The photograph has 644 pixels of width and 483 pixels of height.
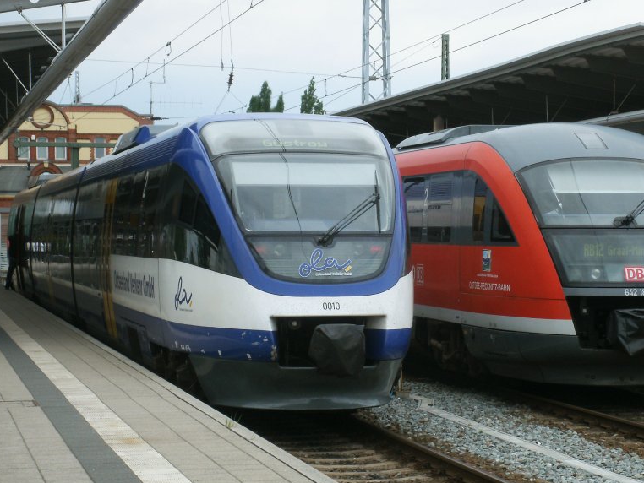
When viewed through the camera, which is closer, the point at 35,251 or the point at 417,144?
the point at 417,144

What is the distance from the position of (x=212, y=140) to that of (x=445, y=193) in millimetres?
4017

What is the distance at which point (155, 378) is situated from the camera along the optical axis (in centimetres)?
1181

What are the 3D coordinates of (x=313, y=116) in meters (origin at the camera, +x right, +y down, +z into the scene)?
(-0.09, -1.32, 11.97)

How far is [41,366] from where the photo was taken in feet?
43.1

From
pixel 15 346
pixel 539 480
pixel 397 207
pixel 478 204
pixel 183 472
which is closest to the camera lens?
pixel 183 472

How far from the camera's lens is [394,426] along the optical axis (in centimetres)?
1160

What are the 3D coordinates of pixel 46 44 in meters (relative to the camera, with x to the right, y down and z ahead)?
(-4.71, -3.38, 19.56)

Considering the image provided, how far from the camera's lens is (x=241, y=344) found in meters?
10.2

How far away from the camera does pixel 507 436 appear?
36.0 feet

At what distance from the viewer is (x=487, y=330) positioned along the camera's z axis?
12963mm

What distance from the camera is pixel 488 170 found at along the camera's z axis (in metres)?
12.9

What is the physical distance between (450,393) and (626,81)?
6.95 metres

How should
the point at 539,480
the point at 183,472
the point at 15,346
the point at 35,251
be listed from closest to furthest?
the point at 183,472, the point at 539,480, the point at 15,346, the point at 35,251

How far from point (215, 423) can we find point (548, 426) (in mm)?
4013

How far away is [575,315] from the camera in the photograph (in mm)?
11996

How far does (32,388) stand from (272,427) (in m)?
2.40

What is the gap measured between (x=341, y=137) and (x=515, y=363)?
3.37 metres

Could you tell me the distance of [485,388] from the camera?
1447 centimetres

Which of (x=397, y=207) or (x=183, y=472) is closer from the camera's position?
(x=183, y=472)

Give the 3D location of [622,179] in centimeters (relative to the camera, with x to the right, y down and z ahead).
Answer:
(334, -69, 1252)

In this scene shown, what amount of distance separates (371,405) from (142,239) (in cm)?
387

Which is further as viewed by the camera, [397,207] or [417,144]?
[417,144]
